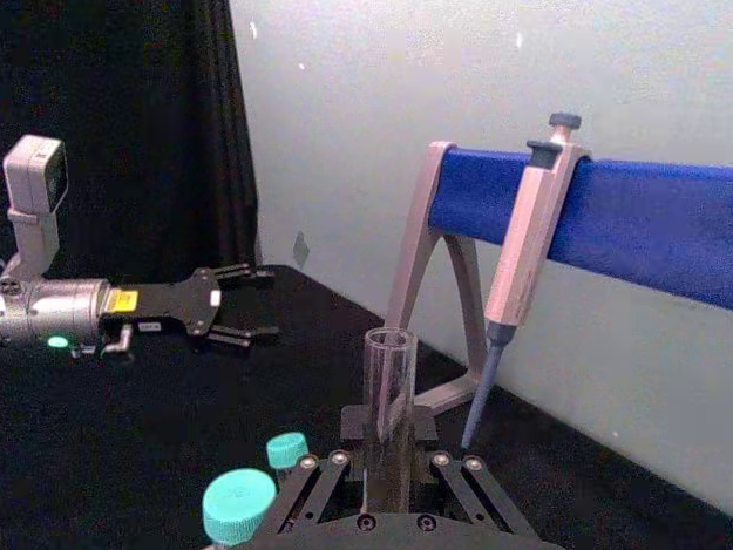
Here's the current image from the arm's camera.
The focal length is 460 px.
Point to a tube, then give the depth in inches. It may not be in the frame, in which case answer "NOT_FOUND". (x=389, y=395), 5.5 in
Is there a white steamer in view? No.
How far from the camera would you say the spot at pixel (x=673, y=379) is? 14.9 in.
